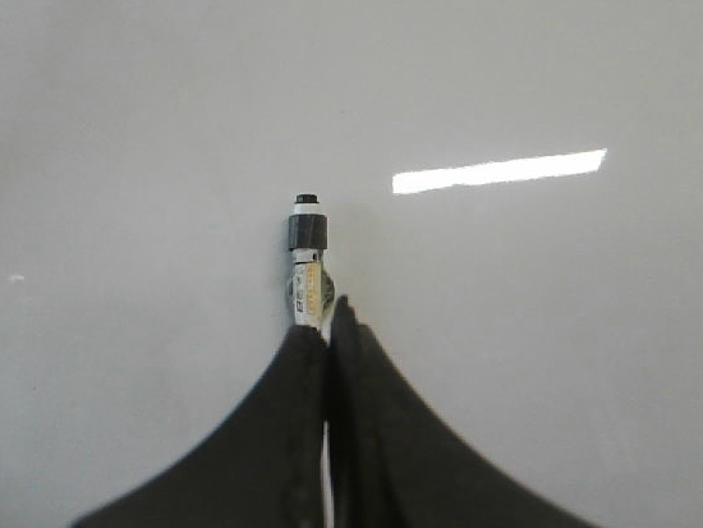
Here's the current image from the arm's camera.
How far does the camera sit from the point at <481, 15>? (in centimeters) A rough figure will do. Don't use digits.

thirty-nine centimetres

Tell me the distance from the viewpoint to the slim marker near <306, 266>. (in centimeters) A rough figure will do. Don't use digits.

thirty-eight centimetres

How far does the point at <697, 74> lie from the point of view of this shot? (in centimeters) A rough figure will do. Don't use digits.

thirty-nine centimetres

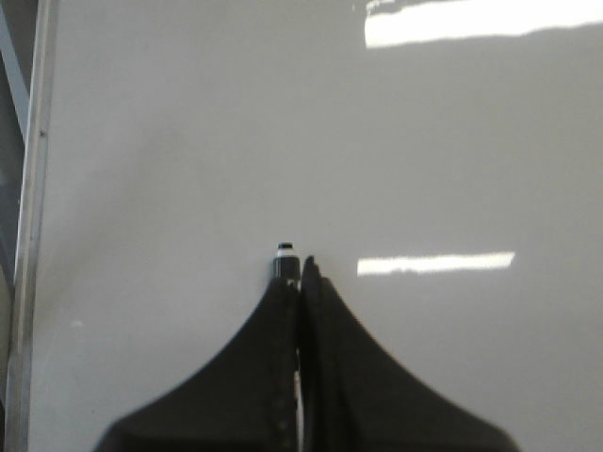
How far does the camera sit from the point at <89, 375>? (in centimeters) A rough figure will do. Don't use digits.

forty-two centimetres

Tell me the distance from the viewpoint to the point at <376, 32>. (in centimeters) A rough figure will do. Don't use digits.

forty-seven centimetres

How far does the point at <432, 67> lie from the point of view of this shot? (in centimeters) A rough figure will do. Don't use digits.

forty-six centimetres

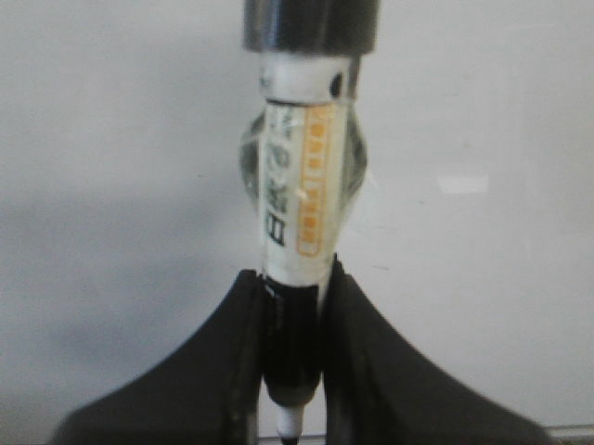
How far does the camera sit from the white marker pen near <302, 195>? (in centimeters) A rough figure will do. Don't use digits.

nine centimetres

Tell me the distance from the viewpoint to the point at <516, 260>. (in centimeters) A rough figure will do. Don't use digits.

twenty-one centimetres

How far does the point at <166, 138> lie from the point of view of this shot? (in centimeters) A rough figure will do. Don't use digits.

seventeen centimetres

